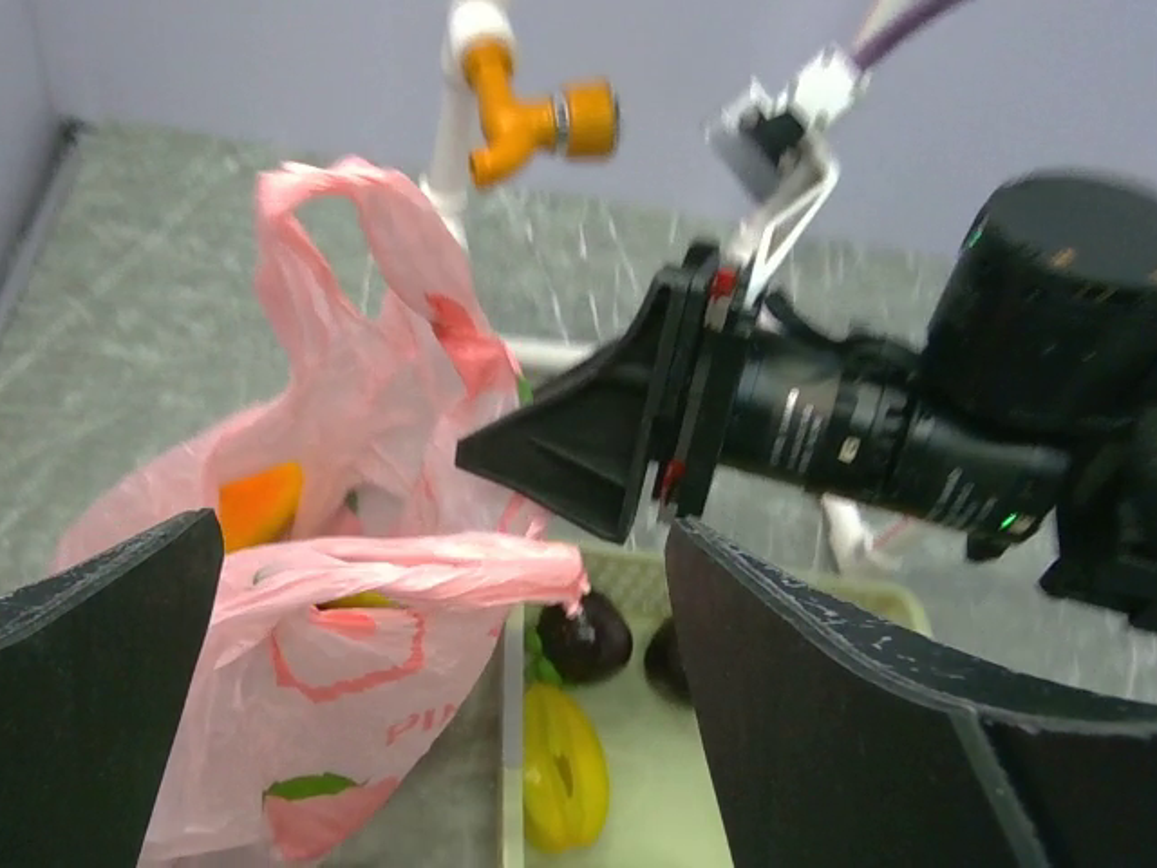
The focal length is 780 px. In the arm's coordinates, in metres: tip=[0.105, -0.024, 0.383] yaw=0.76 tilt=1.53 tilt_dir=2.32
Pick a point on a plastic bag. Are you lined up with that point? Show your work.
Plastic bag: at (248, 787)
Where the gripper would land if lowered straight down: (336, 794)
Error right in the picture ≈ -0.035 m
Error up in the picture ≈ -0.002 m
Picture right, in the arm's axes = (cos(yaw), sin(yaw)) = (cos(0.76), sin(0.76)) = (0.725, 0.689)
Picture up, in the arm's axes = (-sin(yaw), cos(yaw)) = (-0.689, 0.725)
Move = error right * picture right + error up * picture up = -0.035 * (0.725, 0.689) + (-0.002) * (-0.689, 0.725) = (-0.024, -0.026) m
Goal = tip + move = (0.105, -0.024) + (-0.024, -0.026) = (0.081, -0.050) m
Length of the move = sqrt((-0.024)^2 + (-0.026)^2) = 0.035 m
Lined up (within 0.02 m)? 0.035 >= 0.02, so no
